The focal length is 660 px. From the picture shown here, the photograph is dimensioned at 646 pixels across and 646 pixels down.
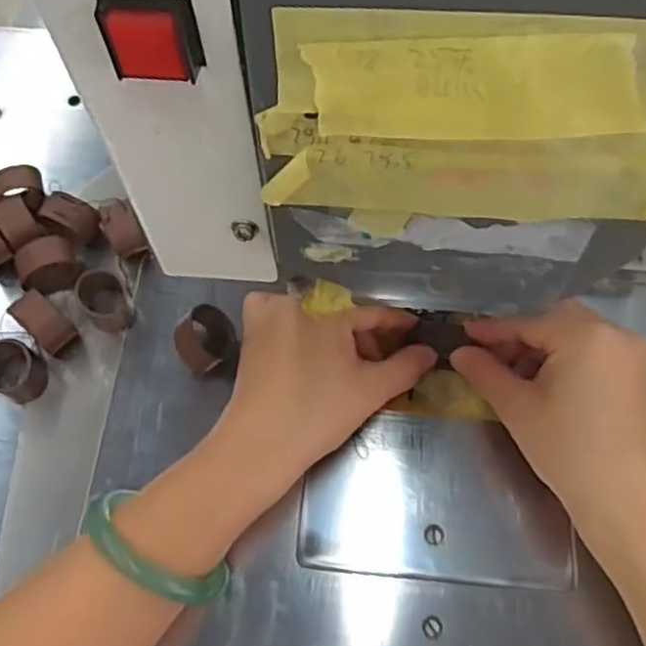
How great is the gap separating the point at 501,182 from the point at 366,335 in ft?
0.569

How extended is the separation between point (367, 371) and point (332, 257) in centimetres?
11.3

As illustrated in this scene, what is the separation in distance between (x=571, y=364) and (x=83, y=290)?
252mm

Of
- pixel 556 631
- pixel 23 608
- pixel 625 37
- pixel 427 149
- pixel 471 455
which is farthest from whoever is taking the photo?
pixel 471 455

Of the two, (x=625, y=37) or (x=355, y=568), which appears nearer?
(x=625, y=37)

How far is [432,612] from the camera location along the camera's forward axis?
1.003ft

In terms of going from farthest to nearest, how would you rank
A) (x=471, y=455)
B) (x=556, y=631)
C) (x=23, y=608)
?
(x=471, y=455) → (x=556, y=631) → (x=23, y=608)

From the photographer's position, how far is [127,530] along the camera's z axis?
26.7 centimetres

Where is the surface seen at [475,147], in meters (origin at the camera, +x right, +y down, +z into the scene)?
(0.036, -0.041, 0.156)

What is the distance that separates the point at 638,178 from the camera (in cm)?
16.2

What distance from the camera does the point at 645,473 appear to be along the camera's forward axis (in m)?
0.264

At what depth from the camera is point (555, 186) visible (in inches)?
6.53

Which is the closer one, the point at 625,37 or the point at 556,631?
the point at 625,37

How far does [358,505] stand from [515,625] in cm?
8.8

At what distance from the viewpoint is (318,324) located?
0.292 m

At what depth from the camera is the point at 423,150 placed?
0.160m

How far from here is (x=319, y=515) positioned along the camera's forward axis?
32.2cm

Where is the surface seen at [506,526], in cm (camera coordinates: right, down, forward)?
(8.8, 9.8, 32.0)

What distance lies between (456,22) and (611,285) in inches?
11.38

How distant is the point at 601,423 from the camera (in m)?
0.273

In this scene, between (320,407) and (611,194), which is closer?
(611,194)

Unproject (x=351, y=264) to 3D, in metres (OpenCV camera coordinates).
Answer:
(0.009, -0.018, 0.209)

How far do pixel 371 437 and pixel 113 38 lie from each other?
239mm
